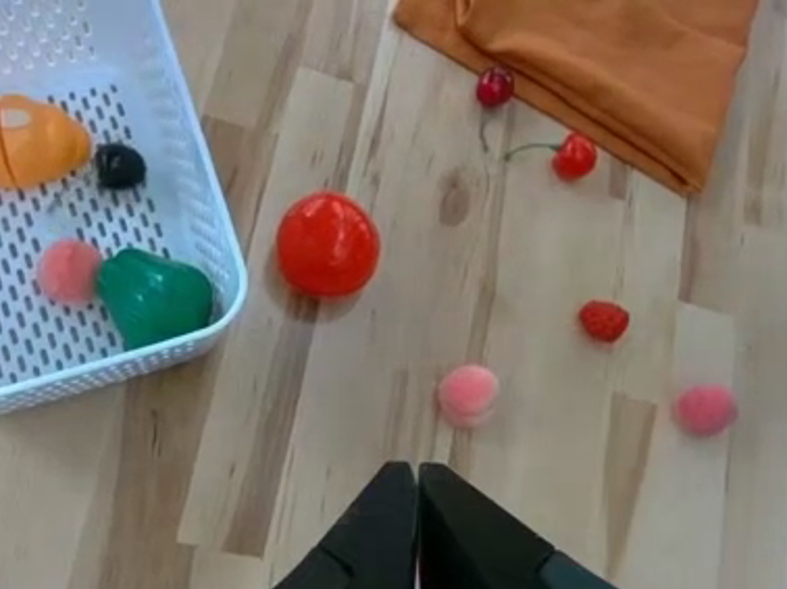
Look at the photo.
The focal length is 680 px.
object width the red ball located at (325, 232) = 5.3 centimetres
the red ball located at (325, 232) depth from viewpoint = 34.1 centimetres
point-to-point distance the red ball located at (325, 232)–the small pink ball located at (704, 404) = 24.3 centimetres
